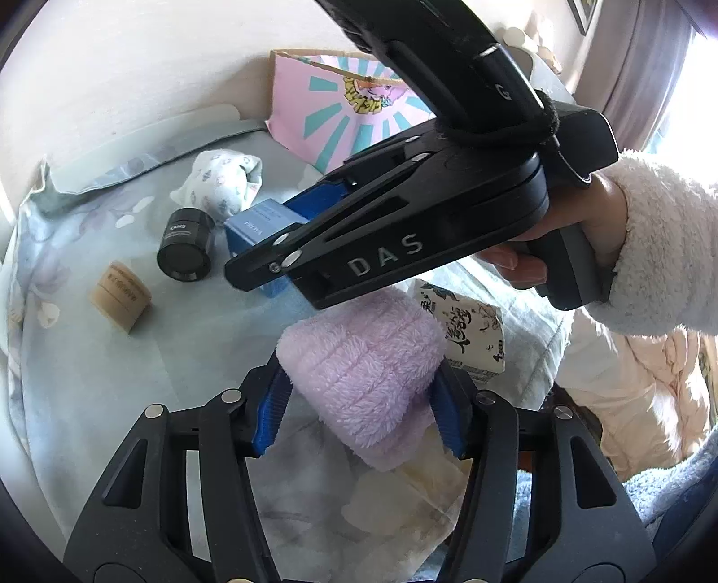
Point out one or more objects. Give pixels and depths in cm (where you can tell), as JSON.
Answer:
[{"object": "pink fluffy rolled cloth", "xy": [363, 358], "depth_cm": 9.3}, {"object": "carton", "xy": [264, 224]}, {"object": "fleecy white sleeve", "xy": [664, 242]}]

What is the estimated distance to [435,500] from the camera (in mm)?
113

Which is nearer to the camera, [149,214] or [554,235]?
[554,235]

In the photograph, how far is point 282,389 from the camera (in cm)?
9.5

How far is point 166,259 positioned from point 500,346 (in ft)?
0.695

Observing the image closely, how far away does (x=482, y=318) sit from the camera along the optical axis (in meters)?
0.158

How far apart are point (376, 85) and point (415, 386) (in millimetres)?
210

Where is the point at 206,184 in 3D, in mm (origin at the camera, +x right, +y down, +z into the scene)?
(-106, -74, 164)

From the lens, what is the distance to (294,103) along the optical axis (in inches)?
9.21

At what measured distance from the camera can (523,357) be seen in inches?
6.88

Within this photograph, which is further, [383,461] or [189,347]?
[189,347]

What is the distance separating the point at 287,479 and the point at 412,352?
0.298 feet

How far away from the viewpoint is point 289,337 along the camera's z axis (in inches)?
3.84

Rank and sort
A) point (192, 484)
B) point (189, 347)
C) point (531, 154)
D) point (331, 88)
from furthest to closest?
point (331, 88), point (189, 347), point (192, 484), point (531, 154)

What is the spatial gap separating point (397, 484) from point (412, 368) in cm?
7.8

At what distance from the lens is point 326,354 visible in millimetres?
92

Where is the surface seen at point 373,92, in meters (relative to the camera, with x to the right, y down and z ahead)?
(0.013, -0.155, 0.176)

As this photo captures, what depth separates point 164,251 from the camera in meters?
0.137
